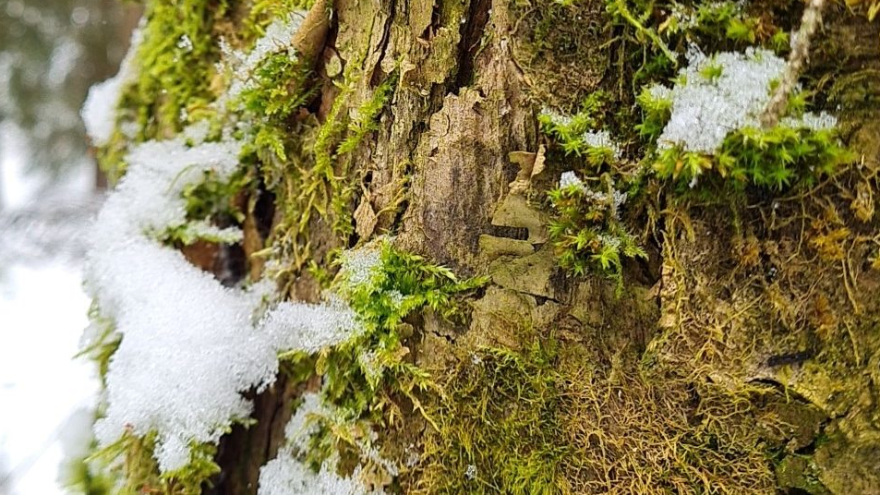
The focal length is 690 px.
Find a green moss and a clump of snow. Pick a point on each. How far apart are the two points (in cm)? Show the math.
Green moss: at (381, 347), depth ~ 22.9 cm
Clump of snow: at (185, 308), depth ~ 26.3 cm
Difference across the image ~ 7.7 cm
Depth difference = 26.3 - 22.9 = 3.4 cm
Total distance = sqrt(difference across the image**2 + depth difference**2) = sqrt(7.7**2 + 3.4**2) = 8.4 cm
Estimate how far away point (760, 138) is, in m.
0.187
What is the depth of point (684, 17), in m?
0.204
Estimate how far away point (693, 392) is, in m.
0.203
